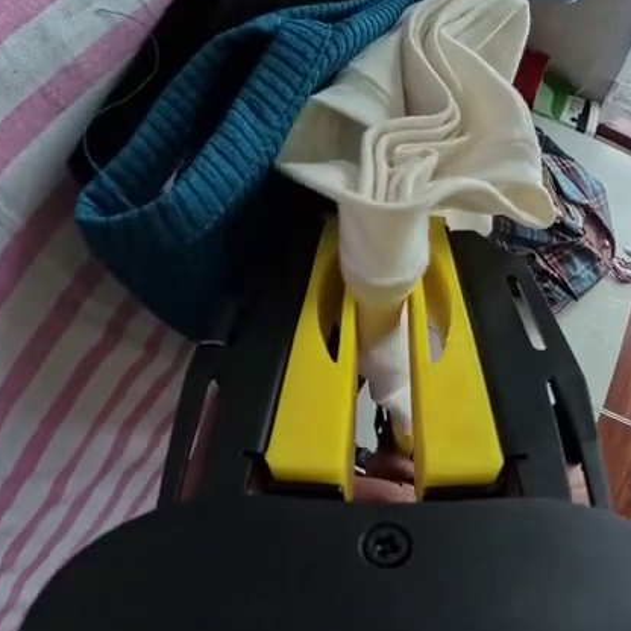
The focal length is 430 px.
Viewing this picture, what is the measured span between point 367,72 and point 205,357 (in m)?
0.098

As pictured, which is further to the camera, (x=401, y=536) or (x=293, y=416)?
(x=293, y=416)

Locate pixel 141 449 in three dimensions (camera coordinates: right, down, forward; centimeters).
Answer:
(-9.9, 7.9, 23.5)

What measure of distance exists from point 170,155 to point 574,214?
96.6cm

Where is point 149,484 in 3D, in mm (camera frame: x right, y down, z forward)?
(-108, 113, 265)

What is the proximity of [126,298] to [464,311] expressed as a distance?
0.455ft

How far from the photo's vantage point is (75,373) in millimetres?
164

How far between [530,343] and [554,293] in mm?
864

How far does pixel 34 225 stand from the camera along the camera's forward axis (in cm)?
11.8

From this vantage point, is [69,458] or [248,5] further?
[69,458]

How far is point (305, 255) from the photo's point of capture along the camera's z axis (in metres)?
0.104

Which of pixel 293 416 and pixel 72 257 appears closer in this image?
pixel 293 416

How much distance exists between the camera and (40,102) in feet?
0.320

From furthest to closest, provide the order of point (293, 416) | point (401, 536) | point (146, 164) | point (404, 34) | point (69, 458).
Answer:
1. point (69, 458)
2. point (404, 34)
3. point (146, 164)
4. point (293, 416)
5. point (401, 536)

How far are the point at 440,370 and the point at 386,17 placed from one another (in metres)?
0.127

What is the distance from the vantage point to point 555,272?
809 millimetres

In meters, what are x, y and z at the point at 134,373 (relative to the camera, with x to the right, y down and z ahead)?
(-0.086, 0.030, 0.199)

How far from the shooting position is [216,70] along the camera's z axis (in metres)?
0.105

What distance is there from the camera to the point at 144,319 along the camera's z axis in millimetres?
189

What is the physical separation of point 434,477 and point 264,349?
3.9 centimetres

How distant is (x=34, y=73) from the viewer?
0.091 metres

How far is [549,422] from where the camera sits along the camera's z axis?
6.8 centimetres

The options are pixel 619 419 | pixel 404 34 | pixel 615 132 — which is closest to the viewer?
pixel 404 34
